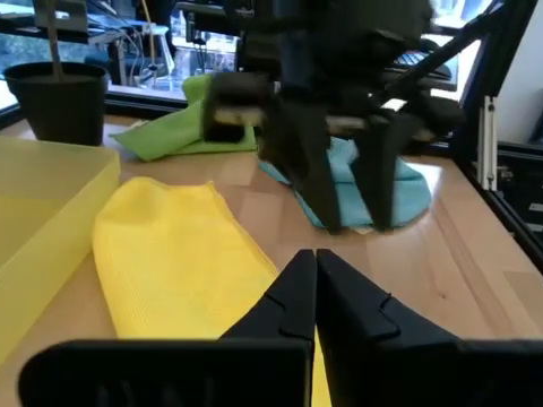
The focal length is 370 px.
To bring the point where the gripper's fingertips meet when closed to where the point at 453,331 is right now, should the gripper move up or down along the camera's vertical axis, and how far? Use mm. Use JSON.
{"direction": "down", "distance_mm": 84}

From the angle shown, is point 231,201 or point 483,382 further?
point 231,201

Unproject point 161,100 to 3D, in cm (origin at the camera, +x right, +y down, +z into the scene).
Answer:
(-19.9, -18.7, 66.6)

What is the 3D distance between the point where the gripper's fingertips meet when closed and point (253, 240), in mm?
266

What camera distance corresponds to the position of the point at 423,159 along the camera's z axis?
60.7 centimetres

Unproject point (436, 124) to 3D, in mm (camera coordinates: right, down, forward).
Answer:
(132, -63, 291)

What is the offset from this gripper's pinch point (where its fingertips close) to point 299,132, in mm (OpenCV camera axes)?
(5, -66, 128)

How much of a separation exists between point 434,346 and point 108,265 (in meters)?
0.314

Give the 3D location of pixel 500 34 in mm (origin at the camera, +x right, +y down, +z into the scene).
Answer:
(324, -239, 508)

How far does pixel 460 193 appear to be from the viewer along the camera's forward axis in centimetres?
51.2

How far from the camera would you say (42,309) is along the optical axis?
0.269 meters

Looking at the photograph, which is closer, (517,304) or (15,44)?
(517,304)

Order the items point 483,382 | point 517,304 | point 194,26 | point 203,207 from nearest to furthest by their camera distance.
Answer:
point 483,382 → point 517,304 → point 203,207 → point 194,26

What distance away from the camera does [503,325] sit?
0.303 m

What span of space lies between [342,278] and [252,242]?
0.942ft

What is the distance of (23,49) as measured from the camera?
282.4 cm

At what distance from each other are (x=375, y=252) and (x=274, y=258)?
107 millimetres

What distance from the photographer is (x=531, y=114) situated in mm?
2673

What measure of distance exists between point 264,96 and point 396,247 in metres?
0.233

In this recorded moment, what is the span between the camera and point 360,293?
0.075 meters

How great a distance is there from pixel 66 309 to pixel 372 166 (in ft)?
0.829

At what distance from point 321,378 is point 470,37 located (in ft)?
1.696

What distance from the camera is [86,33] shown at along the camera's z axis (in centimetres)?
162.2

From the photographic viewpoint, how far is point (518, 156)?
0.601m

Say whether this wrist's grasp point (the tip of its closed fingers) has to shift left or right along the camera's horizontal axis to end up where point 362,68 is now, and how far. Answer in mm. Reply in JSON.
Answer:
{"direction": "right", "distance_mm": 51}

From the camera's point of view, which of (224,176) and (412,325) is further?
(224,176)

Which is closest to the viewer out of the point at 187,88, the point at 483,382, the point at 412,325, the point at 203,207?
the point at 483,382
